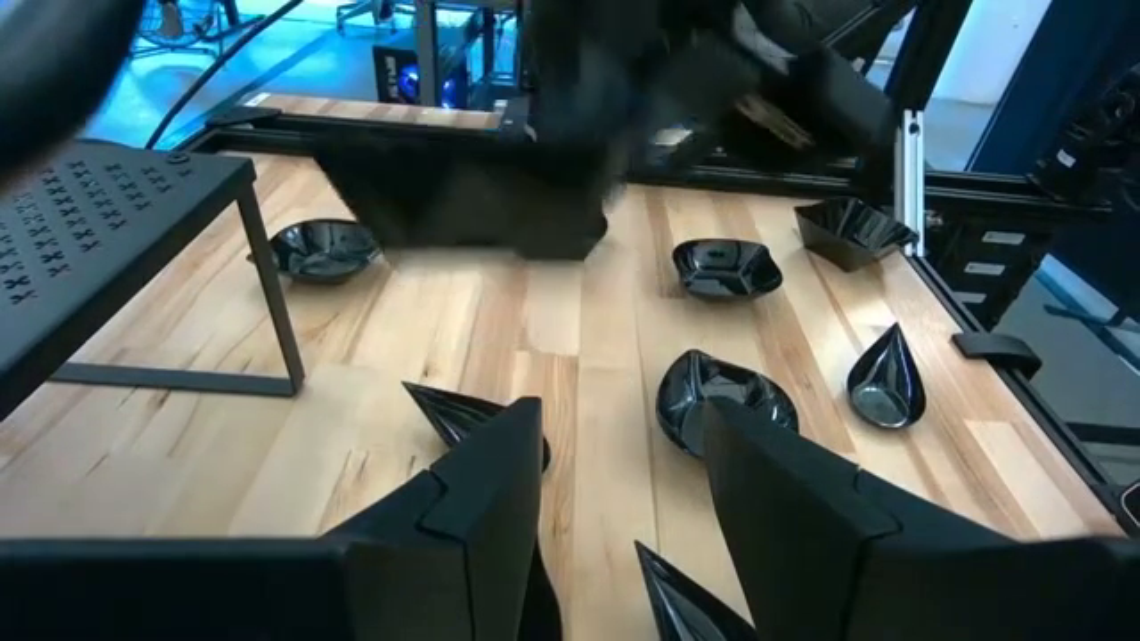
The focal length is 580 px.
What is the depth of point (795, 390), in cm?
40.0
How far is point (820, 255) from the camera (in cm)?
55.1
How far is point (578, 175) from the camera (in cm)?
18.0
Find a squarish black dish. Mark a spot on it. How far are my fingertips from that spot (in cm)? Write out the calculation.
Where the fingertips would meet: pixel (627, 427), depth ≈ 11.0 cm
Squarish black dish: pixel (725, 267), depth ≈ 47.8 cm
Ahead = object depth − fingertip depth = 47.8 − 11.0 = 36.8 cm
Right of the fingertips ≈ 11.6 cm
Down from the fingertips ≈ -6.7 cm
Straight-line distance = √(ahead² + right² + down²) = √(36.8² + 11.6² + (-6.7)²) = 39.2 cm
